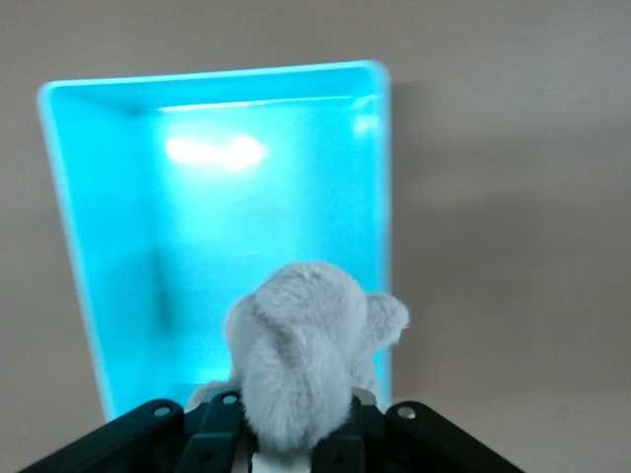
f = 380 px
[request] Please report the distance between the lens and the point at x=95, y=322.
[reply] That's 12.1 inches.
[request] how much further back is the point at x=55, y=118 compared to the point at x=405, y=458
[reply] The point at x=55, y=118 is 6.6 inches farther back.
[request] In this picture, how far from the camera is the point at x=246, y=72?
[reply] 10.4 inches from the camera.
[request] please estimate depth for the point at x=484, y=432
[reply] It's roughly 17.2 inches from the lens.
